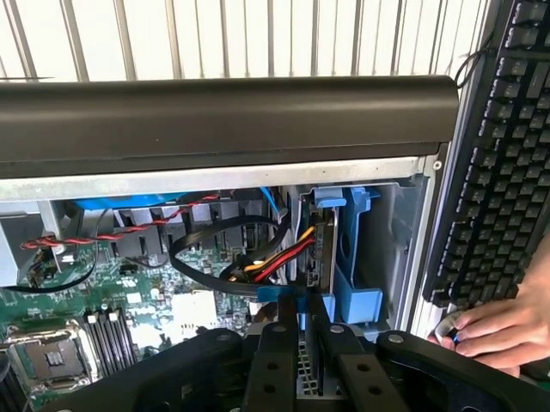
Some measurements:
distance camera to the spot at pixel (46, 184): 6 in
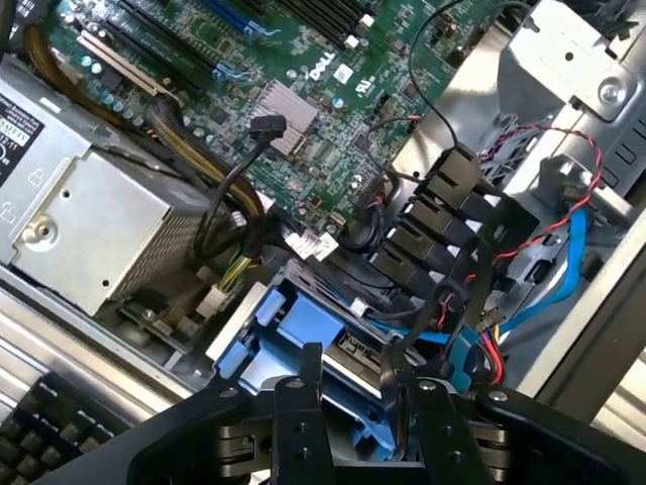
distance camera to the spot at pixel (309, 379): 4 in
